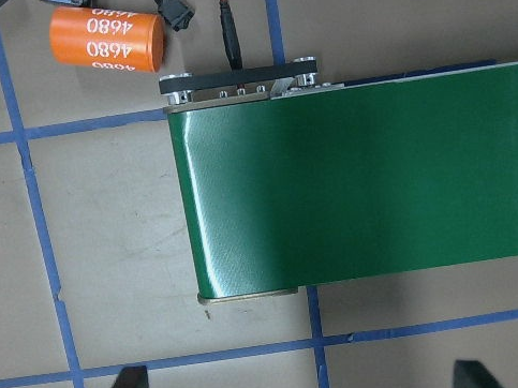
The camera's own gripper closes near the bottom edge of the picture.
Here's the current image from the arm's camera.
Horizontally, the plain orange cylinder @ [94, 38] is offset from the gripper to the left.
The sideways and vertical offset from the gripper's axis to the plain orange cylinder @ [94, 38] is 5.6 in left and 6.0 in up.
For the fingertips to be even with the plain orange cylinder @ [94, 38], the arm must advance 9.6 in.
